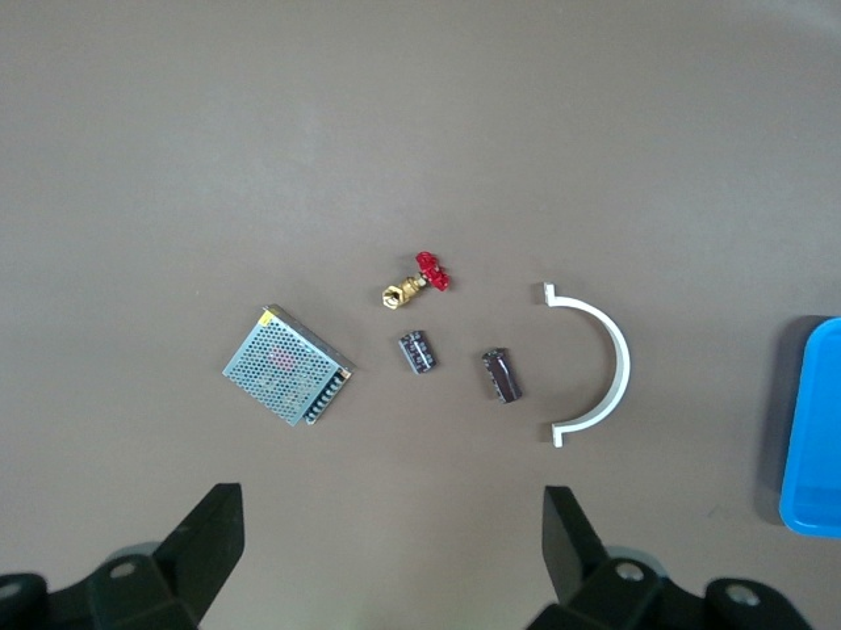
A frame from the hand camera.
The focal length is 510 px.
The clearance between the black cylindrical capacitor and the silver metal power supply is 0.154 m.
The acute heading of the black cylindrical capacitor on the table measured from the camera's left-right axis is 67 degrees.
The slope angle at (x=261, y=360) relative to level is 2 degrees.
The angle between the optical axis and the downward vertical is 9 degrees.
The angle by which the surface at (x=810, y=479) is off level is 1 degree.
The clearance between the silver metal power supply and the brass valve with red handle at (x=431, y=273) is 0.082 m.
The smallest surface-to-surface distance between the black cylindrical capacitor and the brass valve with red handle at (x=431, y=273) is 0.091 m.
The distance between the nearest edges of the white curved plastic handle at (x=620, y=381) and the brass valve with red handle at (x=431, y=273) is 0.113 m.
